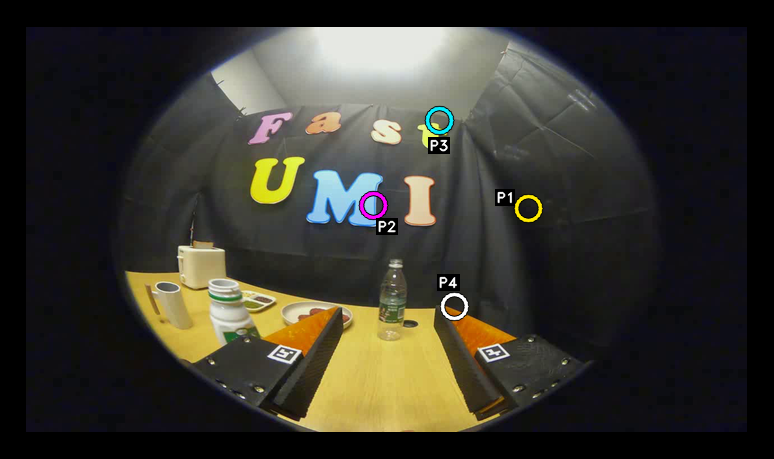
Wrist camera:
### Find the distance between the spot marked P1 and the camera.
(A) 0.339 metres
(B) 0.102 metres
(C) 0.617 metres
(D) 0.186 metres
(C) 0.617 metres

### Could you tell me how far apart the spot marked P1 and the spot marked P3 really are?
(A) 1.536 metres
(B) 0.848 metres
(B) 0.848 metres

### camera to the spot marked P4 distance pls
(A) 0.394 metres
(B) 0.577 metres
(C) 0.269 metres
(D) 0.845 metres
(D) 0.845 metres

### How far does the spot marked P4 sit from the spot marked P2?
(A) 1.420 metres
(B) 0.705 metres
(B) 0.705 metres

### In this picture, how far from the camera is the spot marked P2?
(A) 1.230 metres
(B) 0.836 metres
(B) 0.836 metres

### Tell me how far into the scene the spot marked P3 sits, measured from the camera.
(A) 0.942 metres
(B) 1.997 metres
(A) 0.942 metres

